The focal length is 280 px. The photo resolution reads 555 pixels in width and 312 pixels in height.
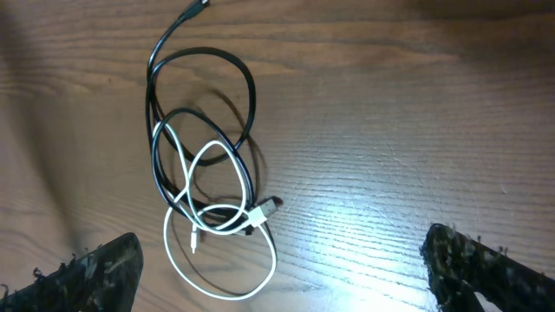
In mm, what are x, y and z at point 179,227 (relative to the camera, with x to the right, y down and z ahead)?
(-105, 80, 307)

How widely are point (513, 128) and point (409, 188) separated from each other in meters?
0.07

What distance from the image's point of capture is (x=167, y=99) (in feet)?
0.93

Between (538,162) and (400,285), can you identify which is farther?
(400,285)

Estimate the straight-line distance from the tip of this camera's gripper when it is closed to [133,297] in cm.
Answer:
4.7

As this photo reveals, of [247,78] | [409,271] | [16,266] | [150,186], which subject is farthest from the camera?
[16,266]

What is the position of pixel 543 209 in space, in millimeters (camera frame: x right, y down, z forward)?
(158, 32, 165)

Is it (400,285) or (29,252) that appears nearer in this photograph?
(400,285)

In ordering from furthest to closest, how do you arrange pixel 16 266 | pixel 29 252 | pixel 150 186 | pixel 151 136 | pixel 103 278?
pixel 16 266 > pixel 29 252 > pixel 150 186 > pixel 151 136 > pixel 103 278

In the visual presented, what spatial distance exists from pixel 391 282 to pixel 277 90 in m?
0.17

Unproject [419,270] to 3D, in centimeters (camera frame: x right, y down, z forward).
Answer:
(10.4, 8.4, 20.2)

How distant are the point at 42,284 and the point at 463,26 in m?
0.22

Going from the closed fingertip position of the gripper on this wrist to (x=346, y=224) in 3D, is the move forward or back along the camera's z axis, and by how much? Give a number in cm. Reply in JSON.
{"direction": "forward", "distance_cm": 12.6}

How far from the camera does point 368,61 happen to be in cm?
19.5

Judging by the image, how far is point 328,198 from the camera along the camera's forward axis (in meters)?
0.22

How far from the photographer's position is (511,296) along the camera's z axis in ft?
0.20

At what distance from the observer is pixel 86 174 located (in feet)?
1.21

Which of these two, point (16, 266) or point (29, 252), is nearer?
point (29, 252)

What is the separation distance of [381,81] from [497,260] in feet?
0.48

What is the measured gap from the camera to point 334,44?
20.3 centimetres

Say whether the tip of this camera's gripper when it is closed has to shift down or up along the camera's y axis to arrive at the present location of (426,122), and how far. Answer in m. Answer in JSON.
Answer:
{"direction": "up", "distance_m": 0.056}

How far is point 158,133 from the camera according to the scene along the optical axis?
0.27 m

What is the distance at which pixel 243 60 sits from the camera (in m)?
0.24

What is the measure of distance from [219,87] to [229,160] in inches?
2.63

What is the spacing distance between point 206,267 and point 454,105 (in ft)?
0.88

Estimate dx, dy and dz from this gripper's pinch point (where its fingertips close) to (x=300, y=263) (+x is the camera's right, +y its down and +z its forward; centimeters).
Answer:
(2.3, 6.1, 15.1)

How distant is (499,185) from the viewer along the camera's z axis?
17.2 cm
